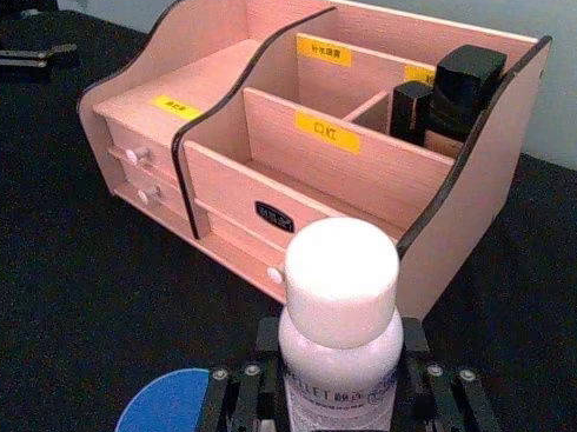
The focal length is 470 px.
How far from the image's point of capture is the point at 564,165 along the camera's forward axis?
410 mm

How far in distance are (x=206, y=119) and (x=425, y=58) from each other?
0.549ft

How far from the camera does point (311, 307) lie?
12.6 centimetres

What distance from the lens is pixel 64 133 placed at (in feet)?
1.63

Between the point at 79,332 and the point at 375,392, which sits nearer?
the point at 375,392

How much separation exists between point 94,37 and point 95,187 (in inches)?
16.13

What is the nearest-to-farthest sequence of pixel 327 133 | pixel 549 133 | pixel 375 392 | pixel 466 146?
1. pixel 375 392
2. pixel 466 146
3. pixel 327 133
4. pixel 549 133

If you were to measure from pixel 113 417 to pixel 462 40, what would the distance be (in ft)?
1.04

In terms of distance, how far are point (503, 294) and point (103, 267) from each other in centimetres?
27.9

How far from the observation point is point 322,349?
13.6cm

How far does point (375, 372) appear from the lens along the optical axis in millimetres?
138

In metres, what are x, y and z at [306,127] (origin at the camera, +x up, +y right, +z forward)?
(0.057, 0.012, 0.296)

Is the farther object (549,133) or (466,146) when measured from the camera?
(549,133)

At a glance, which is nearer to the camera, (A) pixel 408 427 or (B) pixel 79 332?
(A) pixel 408 427

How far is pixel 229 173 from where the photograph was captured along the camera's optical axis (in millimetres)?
282

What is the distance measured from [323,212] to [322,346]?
11.1cm

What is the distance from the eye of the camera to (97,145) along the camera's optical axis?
37.6cm

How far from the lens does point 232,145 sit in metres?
0.34

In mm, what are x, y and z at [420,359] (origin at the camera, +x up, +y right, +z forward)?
(-45, 42, 145)

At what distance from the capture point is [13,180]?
435 mm

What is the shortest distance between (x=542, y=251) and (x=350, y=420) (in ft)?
0.80

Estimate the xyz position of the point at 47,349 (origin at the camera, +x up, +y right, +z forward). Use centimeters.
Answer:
(-8.1, -14.7, 29.7)

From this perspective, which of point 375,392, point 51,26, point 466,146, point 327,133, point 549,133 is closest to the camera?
point 375,392
